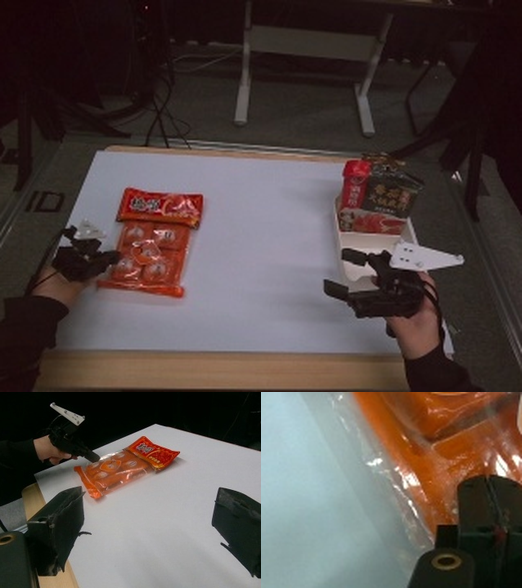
closer: the spot at (441, 559) or the spot at (362, 582): spot at (441, 559)
more remote of the spot at (315, 431) and the spot at (466, 545): spot at (315, 431)
the spot at (287, 548) depth (cm): 13.4
camera depth of the spot at (389, 527) (cm): 12.3
camera-to-spot at (425, 415) distance (cm): 11.6
3D distance between the spot at (315, 431) and the spot at (389, 527) (cm): 5.5
